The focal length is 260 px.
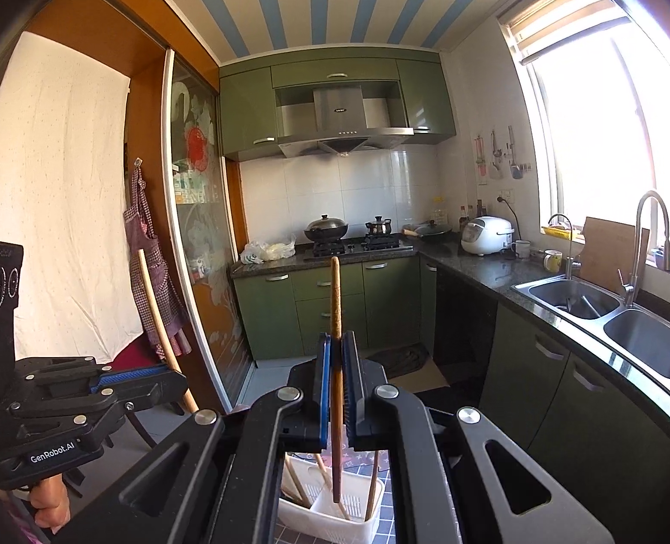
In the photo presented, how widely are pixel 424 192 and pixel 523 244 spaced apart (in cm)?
110.6

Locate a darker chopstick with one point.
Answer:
(336, 296)

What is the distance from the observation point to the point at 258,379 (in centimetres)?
175.6

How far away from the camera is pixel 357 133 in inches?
62.26

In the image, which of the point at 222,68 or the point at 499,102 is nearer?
the point at 499,102

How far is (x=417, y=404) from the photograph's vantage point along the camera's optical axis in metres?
0.07

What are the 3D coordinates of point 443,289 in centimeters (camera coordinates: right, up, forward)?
(60.5, -9.6, 138.9)

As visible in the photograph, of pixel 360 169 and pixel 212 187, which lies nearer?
pixel 212 187

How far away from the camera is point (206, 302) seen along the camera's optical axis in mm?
1325

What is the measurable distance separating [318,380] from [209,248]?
156.8cm

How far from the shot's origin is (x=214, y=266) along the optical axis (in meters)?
1.49

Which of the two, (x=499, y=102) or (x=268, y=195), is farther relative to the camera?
(x=268, y=195)

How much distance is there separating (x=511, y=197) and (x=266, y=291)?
1.71 meters

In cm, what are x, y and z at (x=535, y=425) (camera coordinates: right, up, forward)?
(67.3, -50.4, 57.8)

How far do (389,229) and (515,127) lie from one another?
1175mm

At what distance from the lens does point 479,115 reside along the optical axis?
1.41 meters

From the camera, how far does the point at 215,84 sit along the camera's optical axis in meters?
1.40

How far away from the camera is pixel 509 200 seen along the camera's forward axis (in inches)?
53.28
